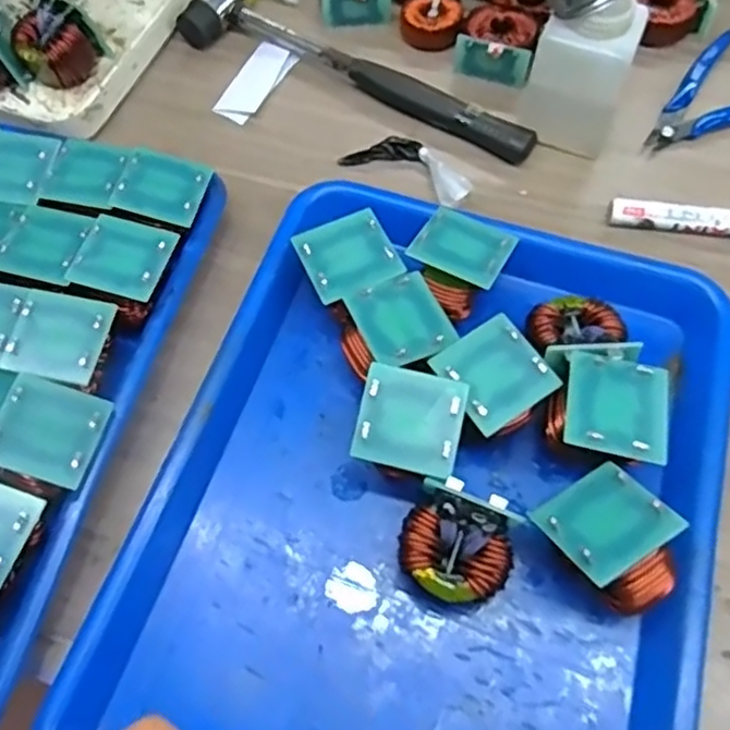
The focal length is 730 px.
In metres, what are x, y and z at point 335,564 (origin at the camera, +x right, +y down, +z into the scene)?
(-0.015, 0.095, 0.355)

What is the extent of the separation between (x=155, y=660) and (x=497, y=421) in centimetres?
18.6

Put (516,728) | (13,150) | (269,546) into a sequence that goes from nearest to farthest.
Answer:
(516,728)
(269,546)
(13,150)

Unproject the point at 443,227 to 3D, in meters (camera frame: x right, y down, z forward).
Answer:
(0.042, -0.075, 0.389)

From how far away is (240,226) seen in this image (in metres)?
0.448

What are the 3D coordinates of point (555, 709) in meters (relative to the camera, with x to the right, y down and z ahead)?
(0.081, 0.147, 0.328)

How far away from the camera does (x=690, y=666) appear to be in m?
0.310

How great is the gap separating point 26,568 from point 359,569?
0.504ft

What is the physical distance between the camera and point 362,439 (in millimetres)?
337

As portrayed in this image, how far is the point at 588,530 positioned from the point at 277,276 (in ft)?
0.659

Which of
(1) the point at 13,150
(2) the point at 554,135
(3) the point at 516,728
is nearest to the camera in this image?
(3) the point at 516,728

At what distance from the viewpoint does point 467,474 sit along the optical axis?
14.75 inches

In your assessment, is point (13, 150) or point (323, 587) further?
point (13, 150)

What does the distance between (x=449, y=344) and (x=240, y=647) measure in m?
0.169

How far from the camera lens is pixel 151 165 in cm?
39.9

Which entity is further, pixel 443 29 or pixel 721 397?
pixel 443 29

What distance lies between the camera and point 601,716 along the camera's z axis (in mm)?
325

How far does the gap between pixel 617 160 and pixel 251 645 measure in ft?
1.196

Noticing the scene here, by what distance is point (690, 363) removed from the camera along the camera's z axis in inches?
15.43

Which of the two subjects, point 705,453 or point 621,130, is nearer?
point 705,453

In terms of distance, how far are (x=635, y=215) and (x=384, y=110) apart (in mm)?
180

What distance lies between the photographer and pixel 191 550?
1.152 ft

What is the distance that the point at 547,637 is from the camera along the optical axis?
0.341 meters
